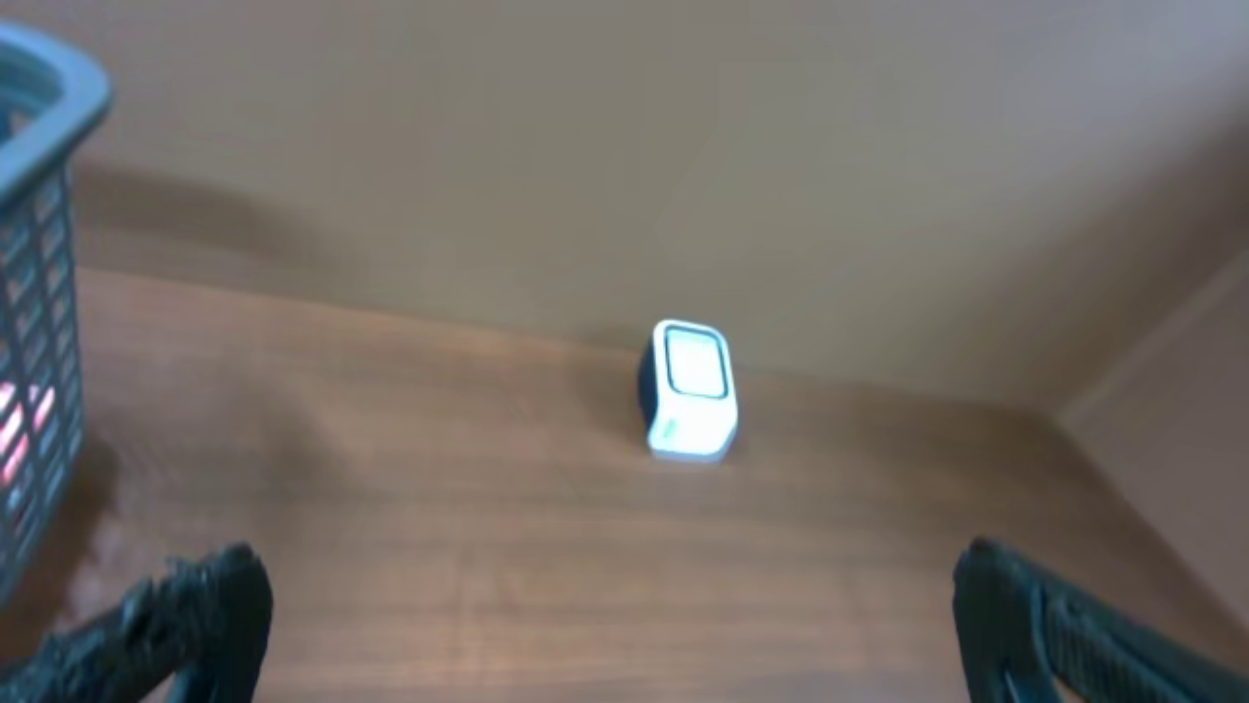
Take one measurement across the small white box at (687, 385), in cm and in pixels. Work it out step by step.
Physical size ≈ 14.6 cm
Edge pixels: (687, 323), (687, 459)
Apparent size = 459 - 323 = 136 px
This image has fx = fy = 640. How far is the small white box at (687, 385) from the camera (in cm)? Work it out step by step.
Depth = focal length · physical size / apparent size = 640 · 14.6 / 136 = 68.7 cm
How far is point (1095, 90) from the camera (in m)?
0.64
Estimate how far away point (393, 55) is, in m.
0.51
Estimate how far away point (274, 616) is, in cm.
8.6
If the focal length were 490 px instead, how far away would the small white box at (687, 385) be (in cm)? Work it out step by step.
Depth = focal length · physical size / apparent size = 490 · 14.6 / 136 = 52.6 cm
